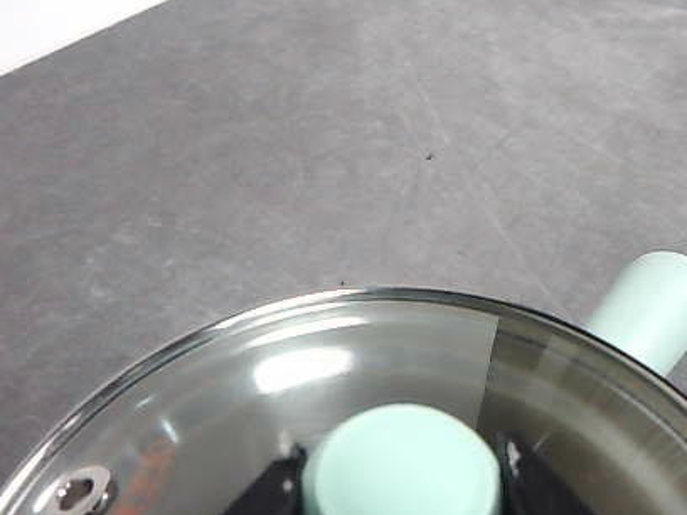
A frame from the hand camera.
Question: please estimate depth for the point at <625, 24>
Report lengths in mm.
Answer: 602 mm

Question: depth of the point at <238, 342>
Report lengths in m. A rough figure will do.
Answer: 0.18 m

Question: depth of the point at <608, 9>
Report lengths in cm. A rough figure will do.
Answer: 62 cm

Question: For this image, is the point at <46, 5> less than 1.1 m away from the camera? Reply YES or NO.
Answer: YES

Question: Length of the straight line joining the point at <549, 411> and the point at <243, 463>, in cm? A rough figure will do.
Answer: 7 cm

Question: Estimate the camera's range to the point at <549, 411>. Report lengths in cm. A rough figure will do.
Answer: 17 cm

